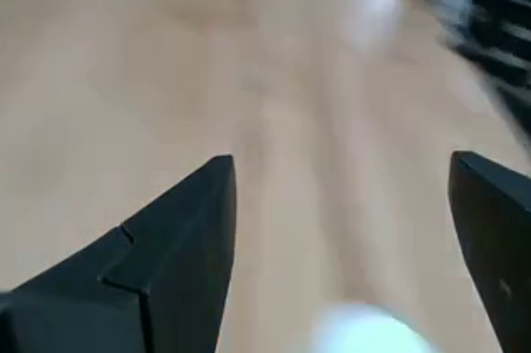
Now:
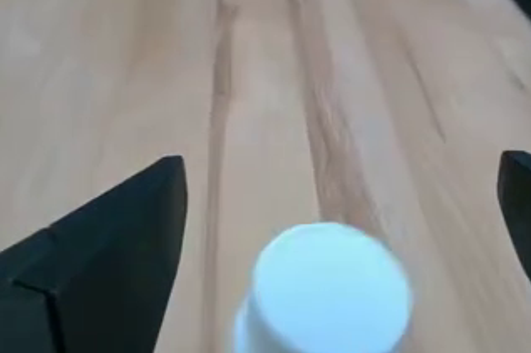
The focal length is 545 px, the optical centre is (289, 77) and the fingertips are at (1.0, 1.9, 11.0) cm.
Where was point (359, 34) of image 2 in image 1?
[370, 127]
